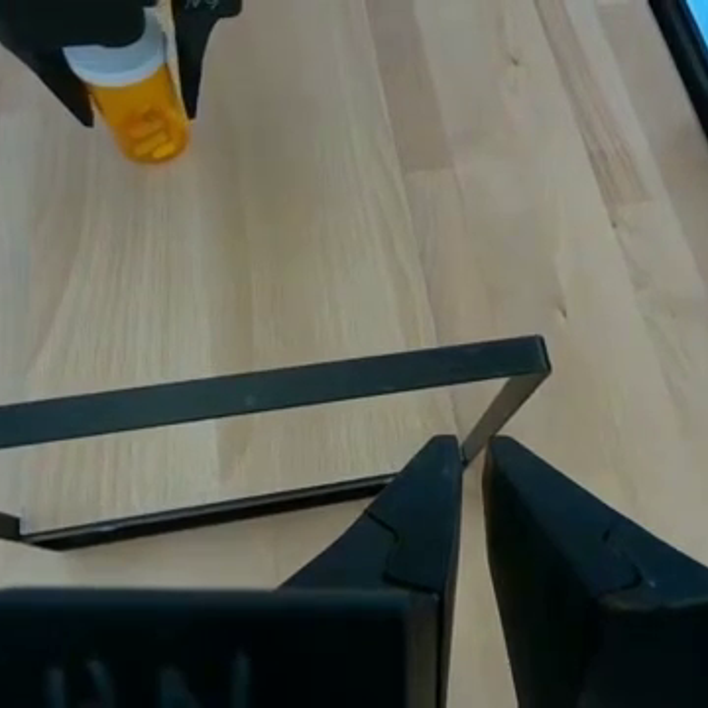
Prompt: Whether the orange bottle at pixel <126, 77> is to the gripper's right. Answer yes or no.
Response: no

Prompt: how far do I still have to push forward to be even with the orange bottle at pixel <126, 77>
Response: 22 centimeters

